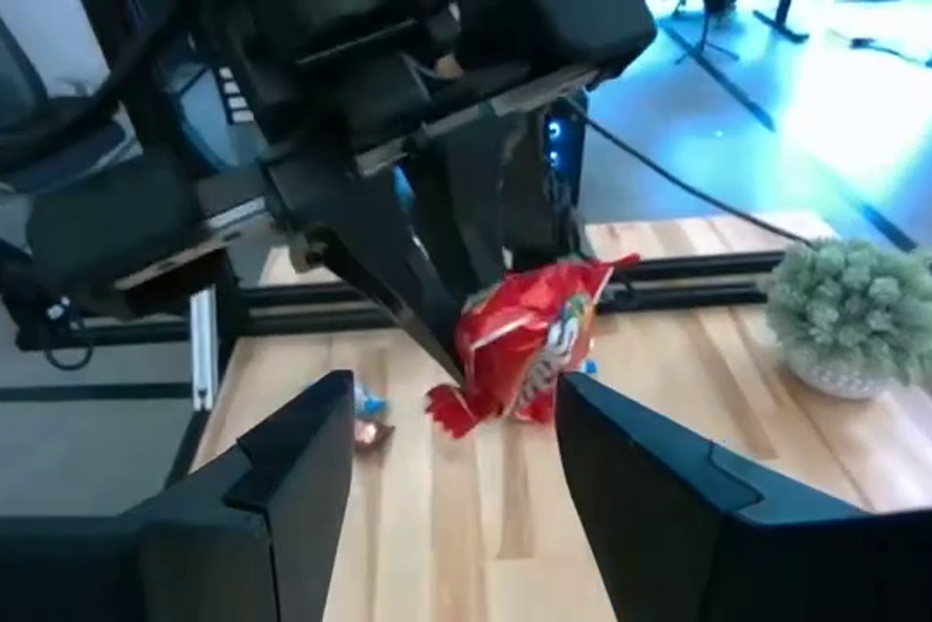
- Tell me how much farther the gripper must advance to line up with the red packet at column 525, row 325.
- 35 millimetres
- Work out how much the end effector should move sideways and vertically to point at the red packet at column 525, row 325.
- right: 17 millimetres; up: 2 millimetres
